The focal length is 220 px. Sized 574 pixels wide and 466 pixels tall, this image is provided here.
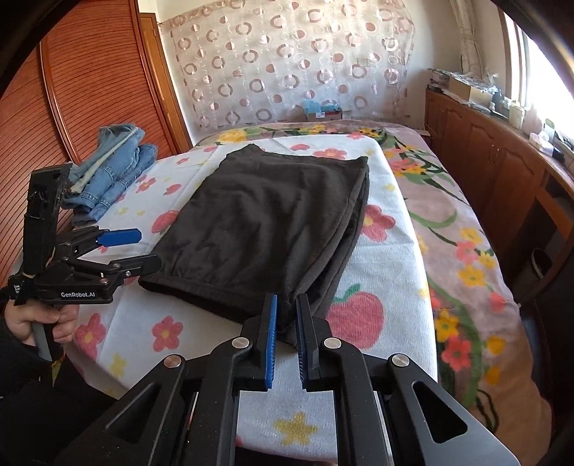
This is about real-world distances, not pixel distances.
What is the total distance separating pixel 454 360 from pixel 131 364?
50.8 cm

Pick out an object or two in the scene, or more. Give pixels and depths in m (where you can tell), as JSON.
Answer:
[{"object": "pants", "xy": [272, 214], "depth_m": 0.241}, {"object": "floral blanket", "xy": [449, 214], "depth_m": 0.567}, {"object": "wooden slatted door", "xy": [90, 89]}]

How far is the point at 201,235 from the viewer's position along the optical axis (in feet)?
0.77

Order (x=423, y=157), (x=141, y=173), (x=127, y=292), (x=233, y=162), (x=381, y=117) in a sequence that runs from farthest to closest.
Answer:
(x=381, y=117), (x=423, y=157), (x=141, y=173), (x=233, y=162), (x=127, y=292)

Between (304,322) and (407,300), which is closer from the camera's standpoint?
(304,322)

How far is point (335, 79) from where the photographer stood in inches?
59.95

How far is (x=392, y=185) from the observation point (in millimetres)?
266

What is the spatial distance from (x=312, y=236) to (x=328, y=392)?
13.6cm

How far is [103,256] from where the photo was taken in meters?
0.27

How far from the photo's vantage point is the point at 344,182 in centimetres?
27.2

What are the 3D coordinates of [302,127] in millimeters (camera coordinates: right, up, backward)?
(112, 750, -1266)

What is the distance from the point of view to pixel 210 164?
1.317 feet

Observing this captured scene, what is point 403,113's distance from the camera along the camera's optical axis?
1557 mm

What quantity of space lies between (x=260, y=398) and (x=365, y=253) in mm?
152

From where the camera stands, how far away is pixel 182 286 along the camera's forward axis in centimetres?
18.8

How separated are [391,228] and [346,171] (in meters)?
0.12

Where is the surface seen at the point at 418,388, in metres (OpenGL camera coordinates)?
(0.044, -0.047, -0.052)

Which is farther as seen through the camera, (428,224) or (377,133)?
(377,133)
